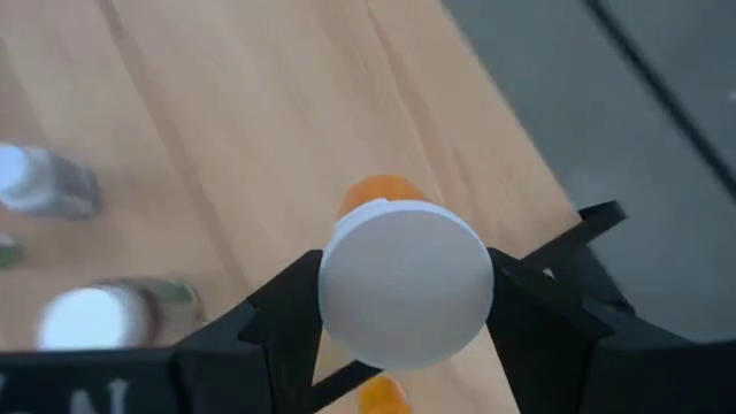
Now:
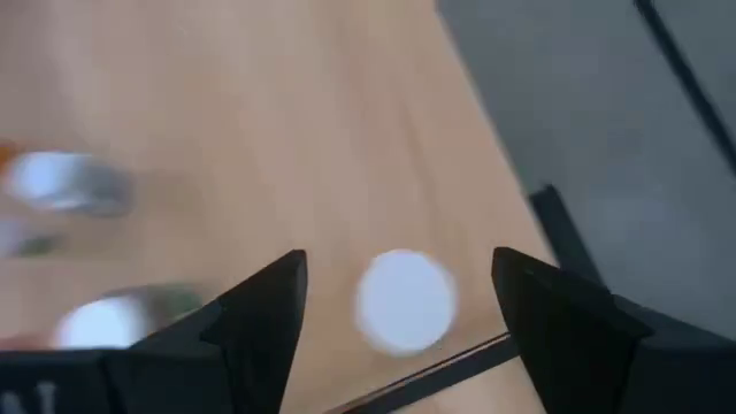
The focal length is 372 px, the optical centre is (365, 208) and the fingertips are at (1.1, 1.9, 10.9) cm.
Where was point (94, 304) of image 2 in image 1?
[78, 295]
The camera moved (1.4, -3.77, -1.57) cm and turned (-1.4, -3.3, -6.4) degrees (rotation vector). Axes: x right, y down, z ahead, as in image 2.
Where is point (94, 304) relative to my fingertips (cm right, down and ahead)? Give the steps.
Match in image 1: (78, 295)
Lens distortion: small
Without the rotation = (78, 295) rotated by (1.4, 3.3, 6.4) degrees = (105, 252)
Parallax in y = 252 - 304 = -52 px
Pixels from centre = 252 - 208 = 44 px
Depth = (focal length * move down - pixels from centre * move ahead) / parallax = (372 * (-3.77) - 44 * (-1.57)) / (-52) = (-1402.44 - (-69.08)) / (-52) = -1333.36 / (-52) = 25.6 cm
Right of the camera ≈ -18.9 cm
Down from the camera ≈ 6.7 cm
Offset = (right, down, depth) - fingertips = (-18.9, 6.7, 25.6) - (1.1, 1.9, 10.9) = (-20.0, 4.8, 14.7) cm
Would closing now pinch that exact spot? no
